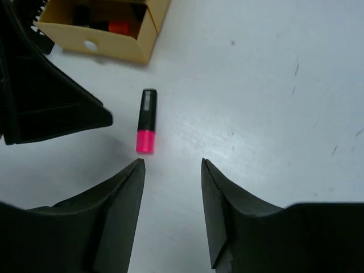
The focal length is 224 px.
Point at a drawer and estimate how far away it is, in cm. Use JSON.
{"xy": [96, 34], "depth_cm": 33.9}
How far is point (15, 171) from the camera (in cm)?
38.1
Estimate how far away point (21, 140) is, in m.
0.175
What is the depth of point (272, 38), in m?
0.364
